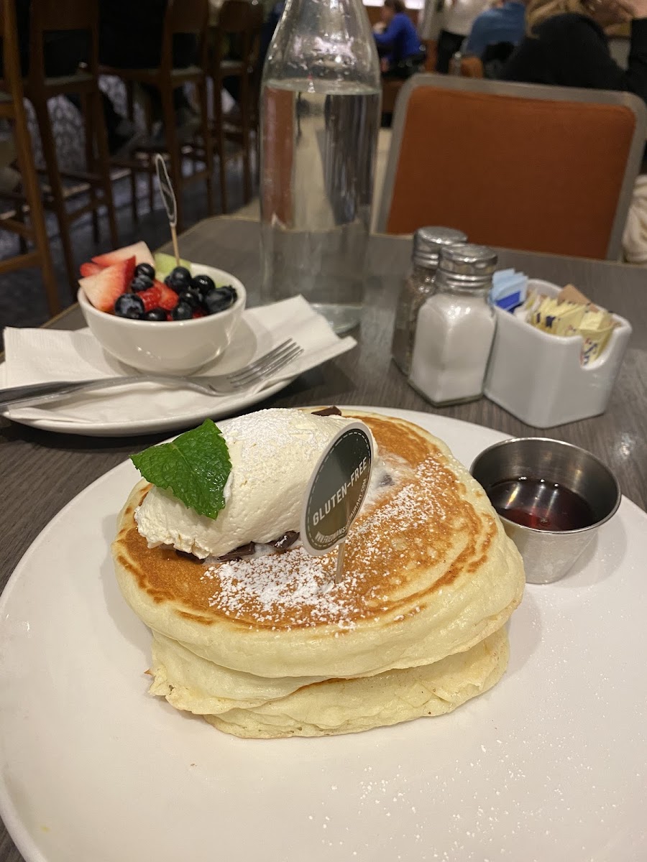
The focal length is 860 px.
I need to know which of point (628, 706) and the salt shaker at (456, 327) is farther from the camera.
a. point (628, 706) b. the salt shaker at (456, 327)
b.
I need to know which of the metal sign pick at (336, 492) and the bowl of fruit at (159, 309) is farther from the camera.
a. the metal sign pick b. the bowl of fruit
b.
I need to know which of point (170, 298) and the pancake at (327, 625) is farther from the camera.
a. point (170, 298) b. the pancake at (327, 625)
a.
I need to know which of the white bowl at (168, 335) and the mint leaf garnish is farther from the camera.
a. the mint leaf garnish b. the white bowl
b.
I need to know which of point (389, 609) and point (554, 569) is farther from the camera.
a. point (554, 569) b. point (389, 609)
a.
Taking depth into account, what's the distance between the salt shaker at (456, 327) and point (628, 706)?
a. 0.235 metres b. 0.482 metres c. 0.336 metres d. 0.690 metres
a.
